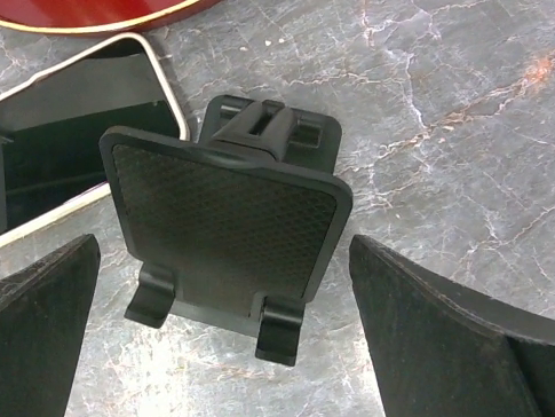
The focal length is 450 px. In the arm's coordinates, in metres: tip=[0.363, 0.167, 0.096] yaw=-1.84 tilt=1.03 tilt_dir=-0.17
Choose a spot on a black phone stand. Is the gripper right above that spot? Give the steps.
Black phone stand: at (231, 223)
Spot straight below the gripper: (223, 247)
Offset right in the image ≈ 0.006 m
Offset up in the image ≈ 0.006 m
Image right, in the arm's axes = (cos(yaw), sin(yaw)) = (cos(-1.84), sin(-1.84)) = (-0.266, -0.964)
Image up, in the arm's axes = (-sin(yaw), cos(yaw)) = (0.964, -0.266)
Move = offset right * image right + offset up * image up = 0.006 * (-0.266, -0.964) + 0.006 * (0.964, -0.266) = (0.004, -0.007) m
Goal = tip + move = (0.363, 0.167) + (0.004, -0.007) = (0.367, 0.160) m
Length of the move = sqrt(0.004^2 + (-0.007)^2) = 0.008 m
Lined up (within 0.02 m)? 0.008 < 0.02, so yes
